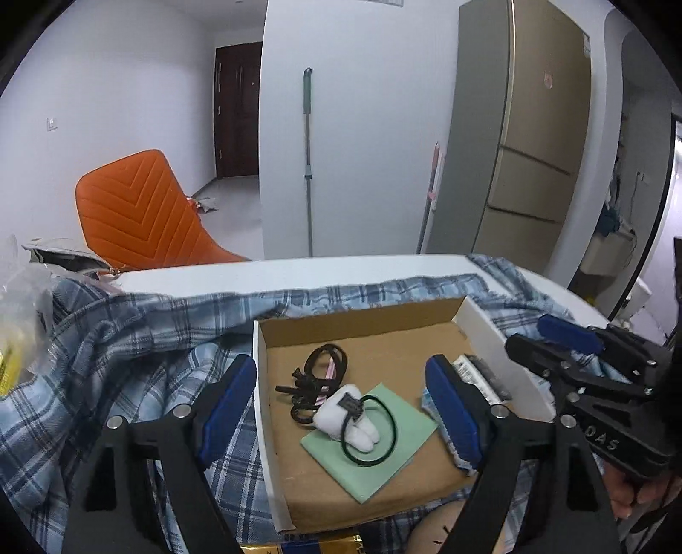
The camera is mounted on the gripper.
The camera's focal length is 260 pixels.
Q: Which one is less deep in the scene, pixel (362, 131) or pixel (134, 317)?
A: pixel (134, 317)
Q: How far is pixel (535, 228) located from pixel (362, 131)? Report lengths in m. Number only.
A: 0.93
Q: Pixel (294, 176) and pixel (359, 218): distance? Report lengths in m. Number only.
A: 0.41
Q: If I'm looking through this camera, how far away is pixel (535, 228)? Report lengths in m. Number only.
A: 0.91
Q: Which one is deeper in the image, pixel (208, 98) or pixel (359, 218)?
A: pixel (208, 98)
